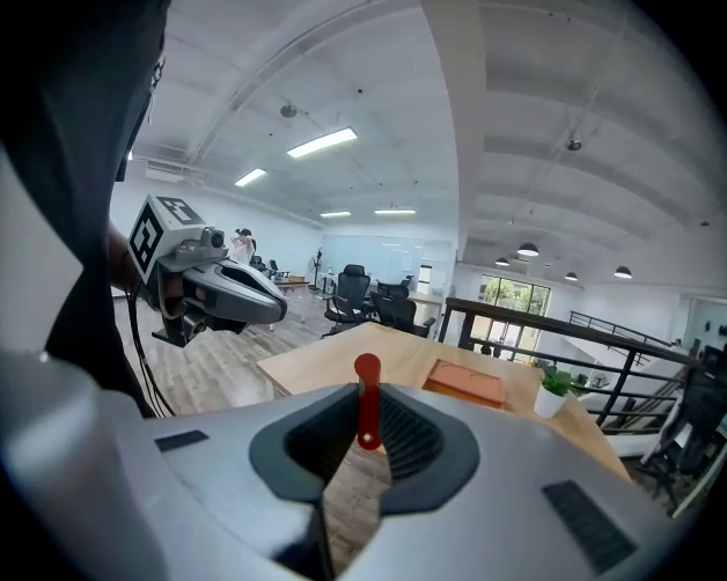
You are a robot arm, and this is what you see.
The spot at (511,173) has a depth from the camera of 2.57 metres.
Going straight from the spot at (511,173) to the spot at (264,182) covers 6.54 metres.
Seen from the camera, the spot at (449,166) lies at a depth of 3.22 metres.
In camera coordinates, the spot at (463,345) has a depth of 1.05 metres.
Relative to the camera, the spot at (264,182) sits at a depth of 4.59 metres.
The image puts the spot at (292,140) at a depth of 2.88 metres.
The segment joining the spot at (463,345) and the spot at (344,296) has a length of 1.95 metres.
